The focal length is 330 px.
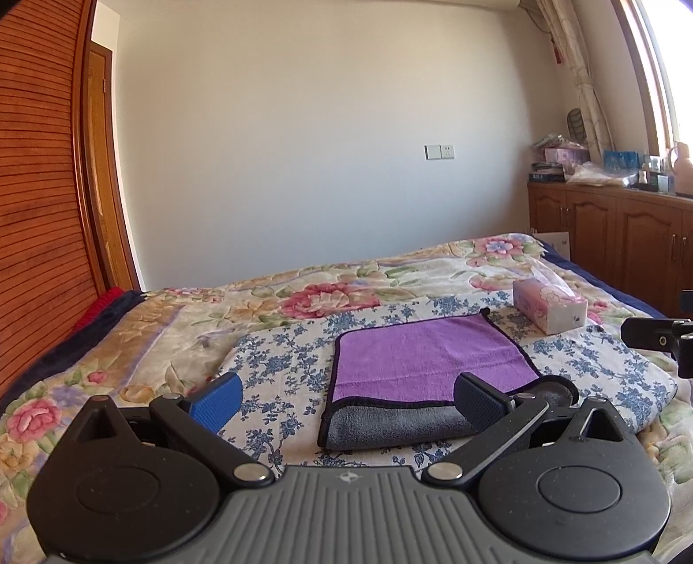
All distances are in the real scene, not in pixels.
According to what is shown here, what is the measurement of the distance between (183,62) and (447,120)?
5.402 feet

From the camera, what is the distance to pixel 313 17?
147.7 centimetres

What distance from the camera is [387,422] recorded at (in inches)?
12.72

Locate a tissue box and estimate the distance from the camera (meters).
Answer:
(549, 305), 0.473 meters

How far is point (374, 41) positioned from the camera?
5.067ft

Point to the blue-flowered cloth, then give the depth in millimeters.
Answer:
[281,360], 552 millimeters

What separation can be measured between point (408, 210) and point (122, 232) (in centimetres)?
173.9

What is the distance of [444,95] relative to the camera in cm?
165.5

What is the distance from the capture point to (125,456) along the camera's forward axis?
0.178ft

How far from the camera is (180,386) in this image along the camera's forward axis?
53.2 centimetres

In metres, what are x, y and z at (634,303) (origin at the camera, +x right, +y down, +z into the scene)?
(0.692, 0.040, 0.563)

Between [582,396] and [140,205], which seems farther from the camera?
[140,205]

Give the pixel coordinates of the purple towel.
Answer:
[429, 356]

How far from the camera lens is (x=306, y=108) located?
164.9cm

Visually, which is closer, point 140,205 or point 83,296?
point 83,296

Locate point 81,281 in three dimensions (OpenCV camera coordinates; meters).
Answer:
(-0.801, -0.014, 0.753)

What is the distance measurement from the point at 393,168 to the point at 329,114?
47.3 cm

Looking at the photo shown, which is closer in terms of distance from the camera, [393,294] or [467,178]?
[393,294]

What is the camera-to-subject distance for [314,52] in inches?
61.00

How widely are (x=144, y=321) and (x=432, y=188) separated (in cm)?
161.3
